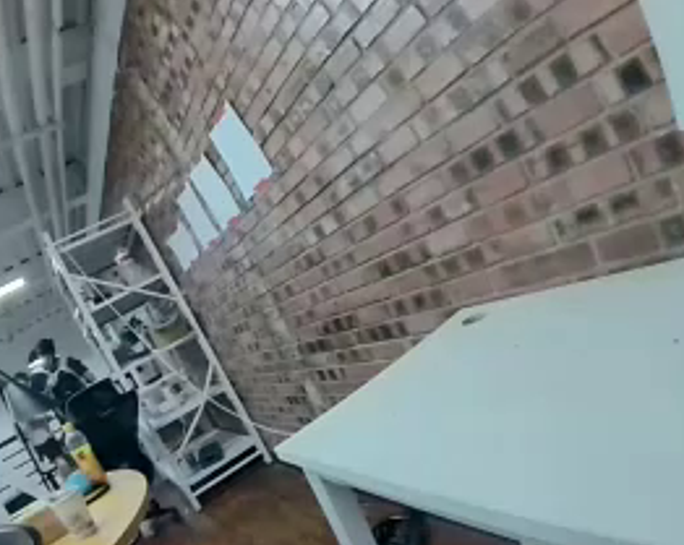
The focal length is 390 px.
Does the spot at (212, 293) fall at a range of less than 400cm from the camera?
yes
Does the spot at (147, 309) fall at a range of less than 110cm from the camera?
no
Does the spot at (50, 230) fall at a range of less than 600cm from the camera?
yes
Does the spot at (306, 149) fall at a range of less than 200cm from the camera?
yes
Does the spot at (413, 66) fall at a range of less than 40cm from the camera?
no
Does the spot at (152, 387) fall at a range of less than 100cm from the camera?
no
